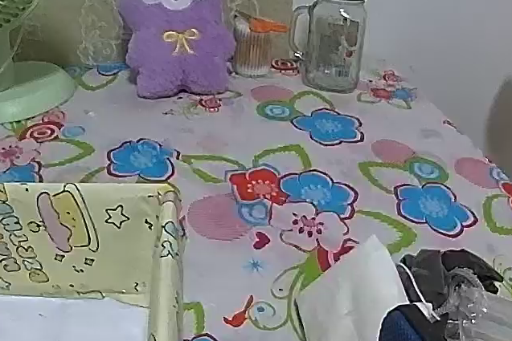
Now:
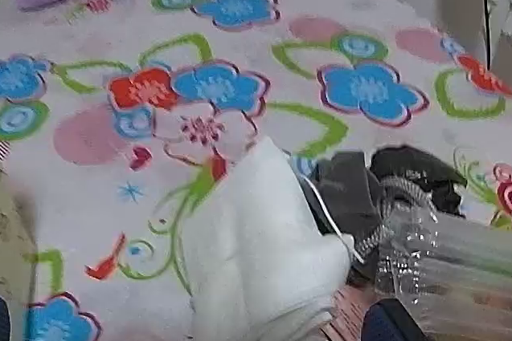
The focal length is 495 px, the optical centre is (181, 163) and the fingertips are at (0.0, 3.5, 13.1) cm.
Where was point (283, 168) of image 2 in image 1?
[386, 257]
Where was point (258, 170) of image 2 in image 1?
[369, 257]
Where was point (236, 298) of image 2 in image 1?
out of view
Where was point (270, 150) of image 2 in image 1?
[376, 244]
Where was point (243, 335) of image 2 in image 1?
out of view
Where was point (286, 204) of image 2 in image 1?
[390, 281]
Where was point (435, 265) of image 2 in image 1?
[484, 324]
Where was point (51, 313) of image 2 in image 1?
out of view
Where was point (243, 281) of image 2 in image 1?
[357, 331]
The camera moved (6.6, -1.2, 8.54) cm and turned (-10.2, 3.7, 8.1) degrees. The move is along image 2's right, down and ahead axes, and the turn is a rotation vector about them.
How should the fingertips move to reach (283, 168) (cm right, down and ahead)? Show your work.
In image 1: (386, 257)
Lens distortion: too large to triangulate
Depth by eye ≈ 20.2 cm
Right of the camera = (x − centre x) × depth ÷ focal length = (283 − 181) × 20.2 ÷ 495 = 4.2 cm
Down from the camera = (y − centre y) × depth ÷ focal length = (168 − 163) × 20.2 ÷ 495 = 0.2 cm
Offset = (right, down, depth) − fingertips = (4.2, 0.2, 20.2) − (0.0, 3.5, 13.1) = (4.2, -3.3, 7.1) cm
Is that point where the fingertips would close? no
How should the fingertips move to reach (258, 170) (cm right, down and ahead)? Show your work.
In image 1: (369, 257)
Lens distortion: too large to triangulate
Depth by eye ≈ 20.6 cm
Right of the camera = (x − centre x) × depth ÷ focal length = (258 − 181) × 20.6 ÷ 495 = 3.2 cm
Down from the camera = (y − centre y) × depth ÷ focal length = (170 − 163) × 20.6 ÷ 495 = 0.3 cm
Offset = (right, down, depth) − fingertips = (3.2, 0.3, 20.6) − (0.0, 3.5, 13.1) = (3.2, -3.2, 7.5) cm
Is that point where the fingertips would close? no
